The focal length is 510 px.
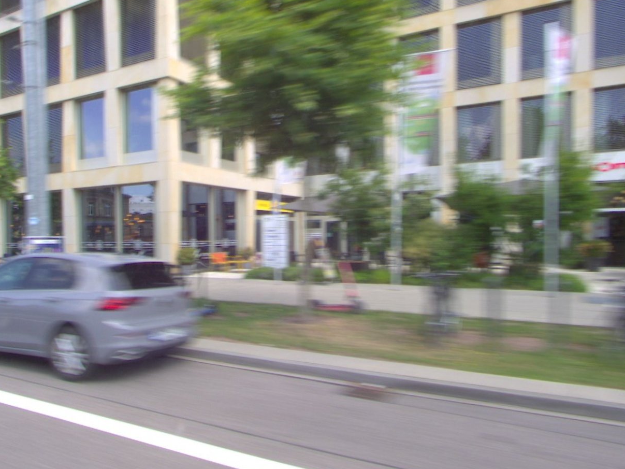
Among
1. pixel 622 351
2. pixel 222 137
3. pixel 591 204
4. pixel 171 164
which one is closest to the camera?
pixel 622 351

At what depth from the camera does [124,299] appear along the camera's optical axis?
5.57 metres

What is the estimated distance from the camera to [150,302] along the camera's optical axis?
583 centimetres

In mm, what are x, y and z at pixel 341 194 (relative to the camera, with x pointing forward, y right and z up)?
(17292, 927, 1303)

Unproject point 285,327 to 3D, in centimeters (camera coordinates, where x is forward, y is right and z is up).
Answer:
(884, -48, -155)

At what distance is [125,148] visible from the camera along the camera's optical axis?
20.1 m

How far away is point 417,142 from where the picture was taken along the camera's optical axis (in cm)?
1392

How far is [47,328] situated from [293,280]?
10916 mm

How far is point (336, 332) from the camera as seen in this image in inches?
340

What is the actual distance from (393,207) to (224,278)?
6.08 m

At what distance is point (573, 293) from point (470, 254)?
2583mm

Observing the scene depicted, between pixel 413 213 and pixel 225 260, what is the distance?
835cm

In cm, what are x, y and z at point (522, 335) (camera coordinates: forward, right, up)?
(863, 337, -157)

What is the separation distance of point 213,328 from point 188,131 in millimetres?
3336

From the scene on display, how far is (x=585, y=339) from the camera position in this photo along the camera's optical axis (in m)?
8.23

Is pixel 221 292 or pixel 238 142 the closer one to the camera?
pixel 238 142

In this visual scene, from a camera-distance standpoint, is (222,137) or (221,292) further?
(221,292)

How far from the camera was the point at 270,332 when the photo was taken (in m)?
8.47

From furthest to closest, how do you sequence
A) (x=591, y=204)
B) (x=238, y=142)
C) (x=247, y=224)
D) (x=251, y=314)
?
1. (x=247, y=224)
2. (x=591, y=204)
3. (x=251, y=314)
4. (x=238, y=142)

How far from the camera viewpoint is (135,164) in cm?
1942

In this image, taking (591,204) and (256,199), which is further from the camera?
(256,199)

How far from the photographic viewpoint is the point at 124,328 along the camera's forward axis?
545 centimetres

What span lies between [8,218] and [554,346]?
24725 millimetres
